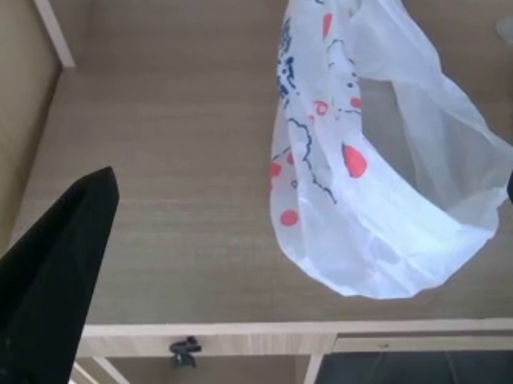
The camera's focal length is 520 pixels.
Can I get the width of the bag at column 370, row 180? about 279 mm
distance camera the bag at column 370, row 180 about 401 mm
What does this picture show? A white plastic bag with red and blue markings sits on a wood-grain surface, with dark gripper parts at the edges of the view.
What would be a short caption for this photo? Plastic bag on wooden surface
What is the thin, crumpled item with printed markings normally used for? It is normally used for carrying or holding things.
